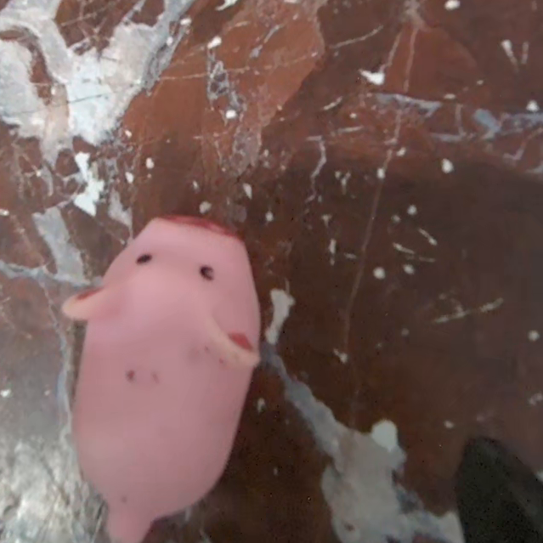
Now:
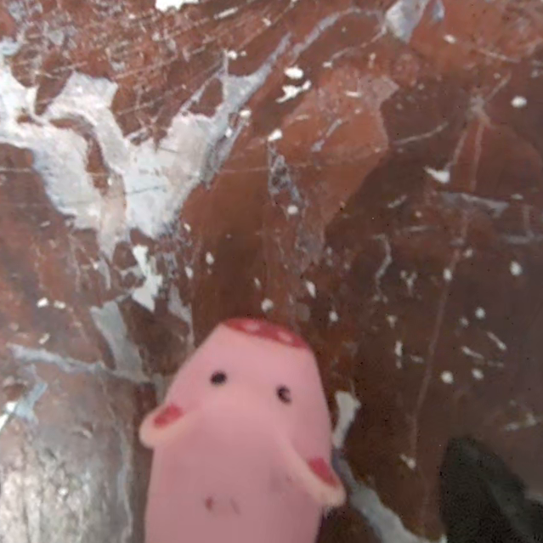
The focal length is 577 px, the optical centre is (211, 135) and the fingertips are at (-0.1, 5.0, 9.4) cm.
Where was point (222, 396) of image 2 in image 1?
[146, 274]
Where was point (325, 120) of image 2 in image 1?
[263, 26]
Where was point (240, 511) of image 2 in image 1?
[160, 382]
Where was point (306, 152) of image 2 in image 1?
[244, 58]
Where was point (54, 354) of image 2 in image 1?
out of view
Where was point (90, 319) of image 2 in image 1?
[33, 225]
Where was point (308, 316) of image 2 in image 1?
[244, 217]
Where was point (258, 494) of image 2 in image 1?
[178, 364]
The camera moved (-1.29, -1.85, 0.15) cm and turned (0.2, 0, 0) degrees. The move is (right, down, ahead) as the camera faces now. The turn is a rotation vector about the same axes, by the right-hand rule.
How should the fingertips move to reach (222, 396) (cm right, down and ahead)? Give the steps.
Match in image 1: (146, 274)
Lens distortion: small
With the camera's turn undone = (146, 274) rotated by (-0.2, 0, 0) degrees = (146, 276)
Parallax in y = 276 - 396 = -120 px
Pixels from centre = 276 - 135 = 141 px
Depth = (focal length · move down - pixels from centre · move ahead) / parallax = (577 · (-1.85) - 141 · 0.15) / (-120) = (-1067.45 - 21.15) / (-120) = -1088.6 / (-120) = 9.1 cm
Right of the camera ≈ 0.2 cm
Down from the camera ≈ 3.8 cm
Offset = (right, down, depth) - fingertips = (0.2, 3.8, 9.1) - (-0.1, 5.0, 9.4) = (0.3, -1.2, -0.3) cm
Is that point where the fingertips would close? maybe
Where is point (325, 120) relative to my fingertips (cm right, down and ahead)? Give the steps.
Match in image 1: (263, 26)
Lens distortion: small
With the camera's turn undone = (263, 26) rotated by (-0.2, 0, 0) degrees = (263, 28)
Parallax in y = 28 - 120 = -92 px
Pixels from centre = 28 - 135 = -107 px
Depth = (focal length · move down - pixels from centre · move ahead) / parallax = (577 · (-1.85) - (-107) · 0.15) / (-92) = (-1067.45 - (-16.05)) / (-92) = -1051.4 / (-92) = 11.4 cm
Right of the camera = (x - centre x) · depth / focal length = (325 - 211) · 11.4 / 577 = 2.3 cm
Down from the camera = (y - centre y) · depth / focal length = (120 - 135) · 11.4 / 577 = -0.3 cm
Offset = (right, down, depth) - fingertips = (2.3, -0.3, 11.4) - (-0.1, 5.0, 9.4) = (2.4, -5.3, 2.0) cm
Is that point where the fingertips would close? no
